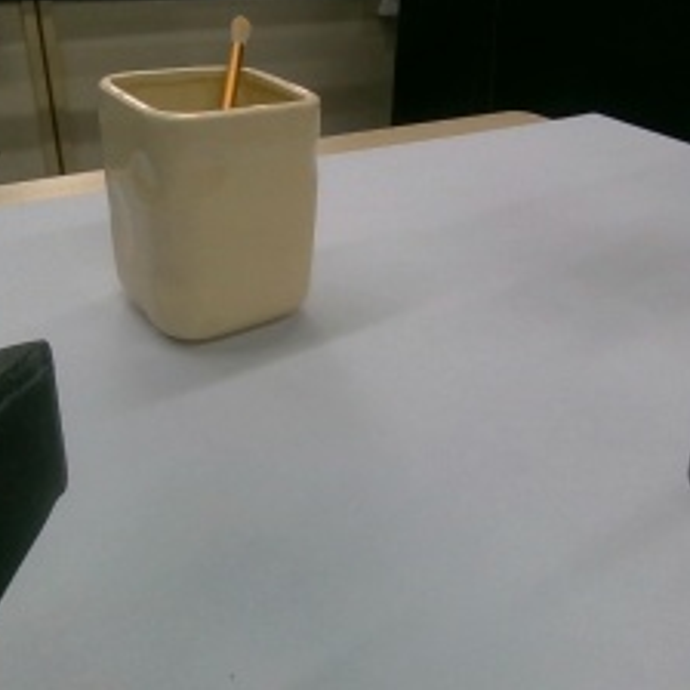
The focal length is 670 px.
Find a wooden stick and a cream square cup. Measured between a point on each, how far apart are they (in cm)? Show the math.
Wooden stick: at (232, 60), depth ≈ 33.0 cm
Cream square cup: at (211, 198), depth ≈ 27.7 cm
Offset in the image plane ≈ 7.9 cm
Depth offset = 33.0 − 27.7 = 5.3 cm
Distance = √(offset in the image plane² + depth offset²) = √(7.9² + 5.3²) = 9.5 cm
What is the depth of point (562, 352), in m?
0.330
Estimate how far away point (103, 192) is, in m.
0.470
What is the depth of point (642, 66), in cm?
119.8
